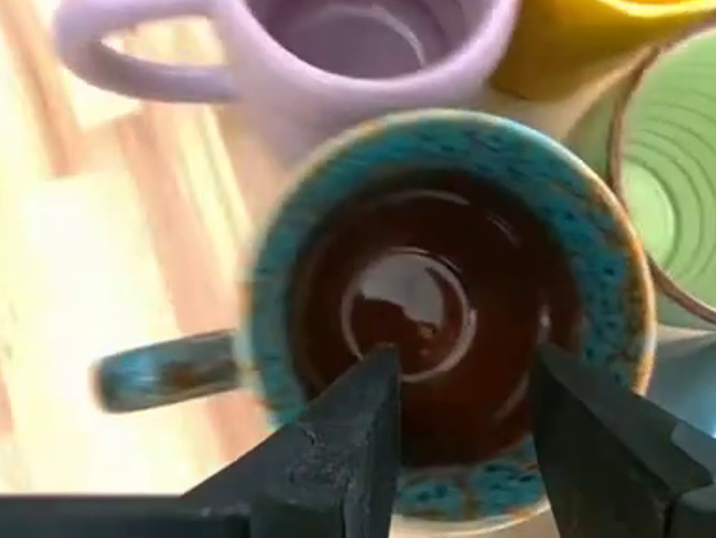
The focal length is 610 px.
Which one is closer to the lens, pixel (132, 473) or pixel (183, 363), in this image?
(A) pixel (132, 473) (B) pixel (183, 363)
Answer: B
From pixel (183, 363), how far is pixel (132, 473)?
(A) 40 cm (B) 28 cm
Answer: B
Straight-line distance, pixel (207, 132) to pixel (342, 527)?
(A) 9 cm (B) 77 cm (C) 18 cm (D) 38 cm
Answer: D
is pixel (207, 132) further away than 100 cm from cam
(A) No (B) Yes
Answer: A
